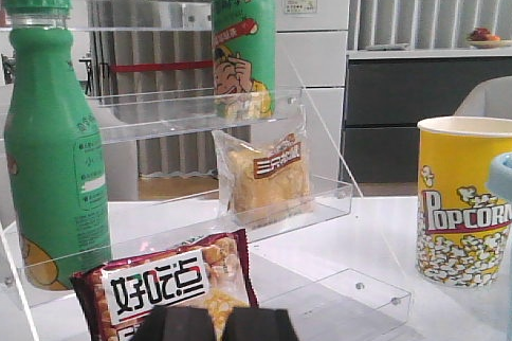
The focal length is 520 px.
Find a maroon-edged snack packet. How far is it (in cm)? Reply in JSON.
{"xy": [167, 293], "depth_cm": 36.9}
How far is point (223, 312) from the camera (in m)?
0.397
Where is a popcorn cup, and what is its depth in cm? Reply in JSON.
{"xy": [469, 202], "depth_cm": 54.8}
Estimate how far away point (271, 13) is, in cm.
51.4
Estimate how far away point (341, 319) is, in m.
0.531
